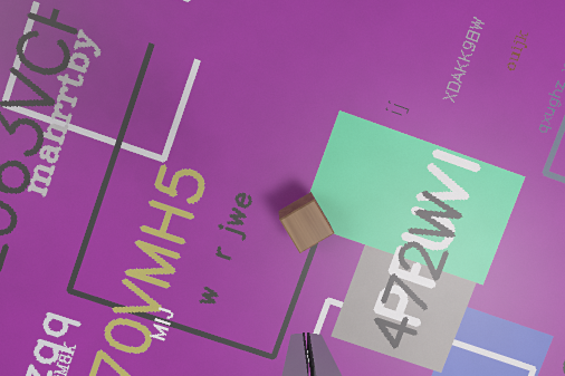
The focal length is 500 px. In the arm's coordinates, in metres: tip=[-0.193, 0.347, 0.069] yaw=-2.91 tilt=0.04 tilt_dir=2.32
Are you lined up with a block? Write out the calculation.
Block: pixel (305, 222)
Where the gripper would land: (290, 243)
Gap right in the image ~ 0.006 m
Gap up in the image ~ 0.016 m
Image right, in the arm's axes = (cos(yaw), sin(yaw)) = (cos(-2.91), sin(-2.91)) = (-0.973, -0.230)
Image up, in the arm's axes = (-sin(yaw), cos(yaw)) = (0.230, -0.973)
Move = gap right * image right + gap up * image up = 0.006 * (-0.973, -0.230) + 0.016 * (0.230, -0.973) = (-0.002, -0.017) m
Goal = tip + move = (-0.193, 0.347) + (-0.002, -0.017) = (-0.195, 0.330) m
Length of the move = sqrt((-0.002)**2 + (-0.017)**2) = 0.017 m
Lined up (within 0.02 m)? 0.017 < 0.02, so yes
